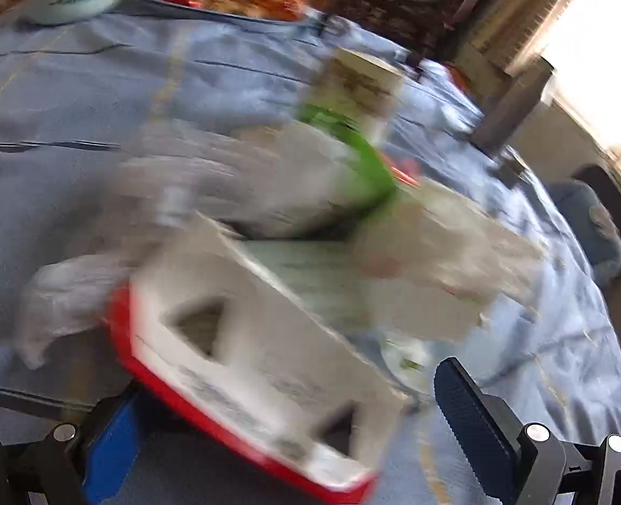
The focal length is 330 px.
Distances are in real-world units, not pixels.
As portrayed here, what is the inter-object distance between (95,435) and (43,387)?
0.171 feet

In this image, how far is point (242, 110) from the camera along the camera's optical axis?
0.240 metres

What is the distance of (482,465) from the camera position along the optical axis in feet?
0.220

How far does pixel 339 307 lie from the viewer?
14.4 centimetres

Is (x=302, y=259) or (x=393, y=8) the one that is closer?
(x=302, y=259)

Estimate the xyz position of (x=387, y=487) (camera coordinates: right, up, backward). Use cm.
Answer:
(3.5, -10.2, -11.5)

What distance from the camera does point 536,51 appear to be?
991mm

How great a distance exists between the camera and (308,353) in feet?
0.369

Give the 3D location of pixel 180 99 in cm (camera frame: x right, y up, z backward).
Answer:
(-9.8, 11.9, -22.0)

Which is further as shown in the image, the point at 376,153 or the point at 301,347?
the point at 376,153

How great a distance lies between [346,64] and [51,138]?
0.643ft

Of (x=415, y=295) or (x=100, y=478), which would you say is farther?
(x=415, y=295)

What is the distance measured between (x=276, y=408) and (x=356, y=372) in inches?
1.34

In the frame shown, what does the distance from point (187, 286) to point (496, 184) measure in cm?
41.6

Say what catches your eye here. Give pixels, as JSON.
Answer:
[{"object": "blue tablecloth", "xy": [7, 185]}]

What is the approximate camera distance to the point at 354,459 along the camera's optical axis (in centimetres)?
10.6

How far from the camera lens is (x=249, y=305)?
0.356 feet

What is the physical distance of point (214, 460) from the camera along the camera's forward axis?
100 millimetres
